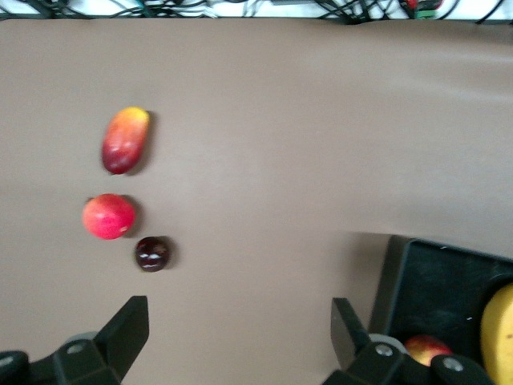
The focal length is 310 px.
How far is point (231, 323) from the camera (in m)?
0.550
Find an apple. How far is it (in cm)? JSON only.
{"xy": [422, 346], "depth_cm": 46.3}
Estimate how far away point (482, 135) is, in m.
0.492
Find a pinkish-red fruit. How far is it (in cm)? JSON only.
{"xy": [107, 214], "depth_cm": 50.4}
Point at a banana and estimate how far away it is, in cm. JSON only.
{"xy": [498, 316], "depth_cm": 45.9}
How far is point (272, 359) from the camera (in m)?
0.543
